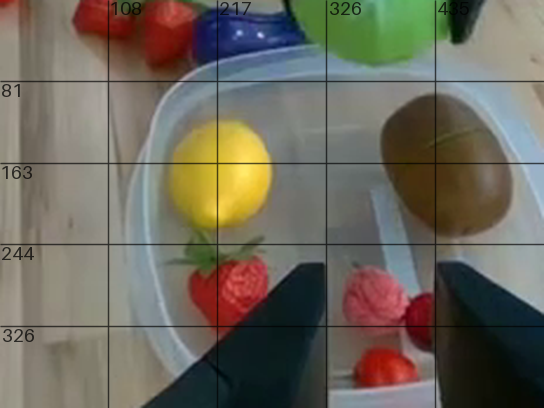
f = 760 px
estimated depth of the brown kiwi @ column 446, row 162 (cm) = 31.7
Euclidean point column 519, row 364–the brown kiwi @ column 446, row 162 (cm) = 25.2
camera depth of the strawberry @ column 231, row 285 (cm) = 31.4
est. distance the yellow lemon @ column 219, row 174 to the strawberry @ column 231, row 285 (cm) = 4.7
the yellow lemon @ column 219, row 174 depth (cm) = 32.5
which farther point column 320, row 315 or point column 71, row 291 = point column 71, row 291
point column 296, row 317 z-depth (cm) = 8.7
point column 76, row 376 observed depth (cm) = 30.9
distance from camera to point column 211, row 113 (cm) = 39.2
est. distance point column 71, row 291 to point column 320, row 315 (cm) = 25.9
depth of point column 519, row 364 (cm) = 7.3
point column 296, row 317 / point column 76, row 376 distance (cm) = 24.2
